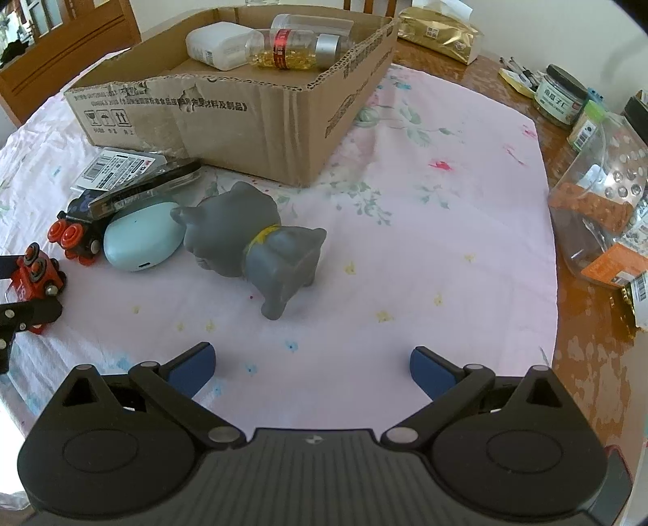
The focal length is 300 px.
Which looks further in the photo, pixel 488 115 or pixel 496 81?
pixel 496 81

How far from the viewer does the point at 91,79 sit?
18.4cm

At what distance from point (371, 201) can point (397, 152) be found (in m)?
0.06

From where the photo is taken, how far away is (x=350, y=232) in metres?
0.18

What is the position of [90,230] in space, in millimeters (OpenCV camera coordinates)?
(-147, -31, 157)

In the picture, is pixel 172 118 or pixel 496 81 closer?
pixel 172 118

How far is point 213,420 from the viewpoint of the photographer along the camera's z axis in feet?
0.20

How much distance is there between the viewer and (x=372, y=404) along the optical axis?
13.9cm

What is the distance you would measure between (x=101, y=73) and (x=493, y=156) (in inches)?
15.47

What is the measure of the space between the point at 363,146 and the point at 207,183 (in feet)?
0.40

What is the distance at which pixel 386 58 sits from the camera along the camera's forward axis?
24.2cm

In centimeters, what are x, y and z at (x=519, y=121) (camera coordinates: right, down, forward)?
(24.9, -19.0, 26.7)

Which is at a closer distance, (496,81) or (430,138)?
(430,138)

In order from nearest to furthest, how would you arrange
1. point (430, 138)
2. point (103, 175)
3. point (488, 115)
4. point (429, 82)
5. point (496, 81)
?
point (103, 175), point (430, 138), point (488, 115), point (429, 82), point (496, 81)

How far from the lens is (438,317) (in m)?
0.16

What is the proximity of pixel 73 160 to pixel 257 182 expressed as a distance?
0.22 m

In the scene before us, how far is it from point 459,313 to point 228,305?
13.2cm

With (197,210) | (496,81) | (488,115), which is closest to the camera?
(197,210)

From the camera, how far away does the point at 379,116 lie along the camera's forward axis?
9.53 inches

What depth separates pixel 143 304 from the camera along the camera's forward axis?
159mm

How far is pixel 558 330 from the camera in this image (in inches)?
6.11

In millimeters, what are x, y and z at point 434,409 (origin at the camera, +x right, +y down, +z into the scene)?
(30, 32, 65)

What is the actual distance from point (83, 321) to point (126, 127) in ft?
0.51
